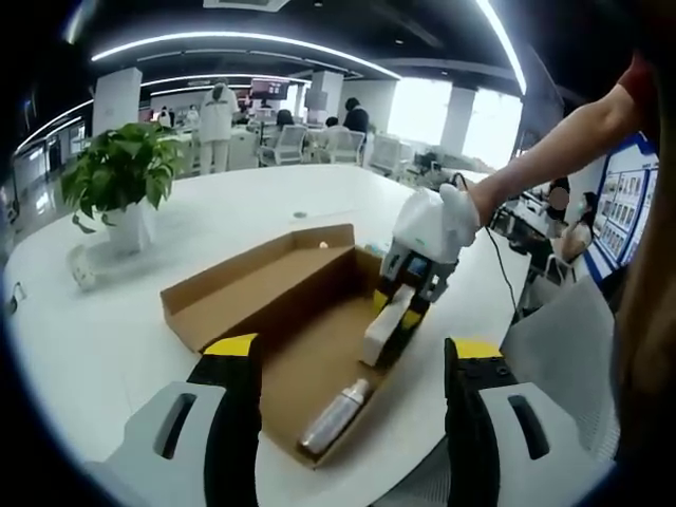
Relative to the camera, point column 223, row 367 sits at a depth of seven centimetres.
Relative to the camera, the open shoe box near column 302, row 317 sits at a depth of thirty-two centimetres.
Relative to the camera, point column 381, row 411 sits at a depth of twenty-two centimetres.
